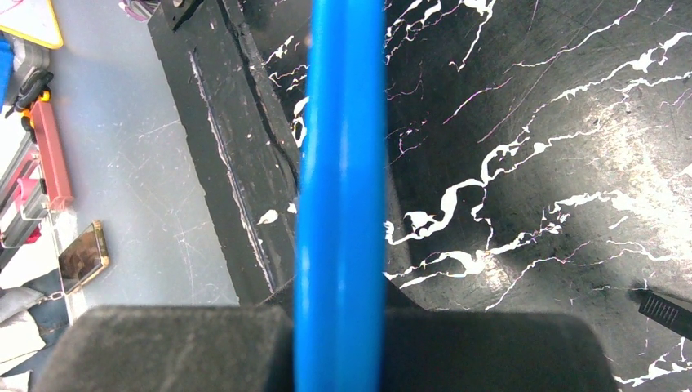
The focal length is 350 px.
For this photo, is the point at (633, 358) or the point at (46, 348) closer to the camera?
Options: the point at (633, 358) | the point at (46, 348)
the point at (633, 358)
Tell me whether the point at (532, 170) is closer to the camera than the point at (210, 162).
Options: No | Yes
Yes
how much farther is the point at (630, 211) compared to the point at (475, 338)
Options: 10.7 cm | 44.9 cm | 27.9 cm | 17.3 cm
17.3 cm
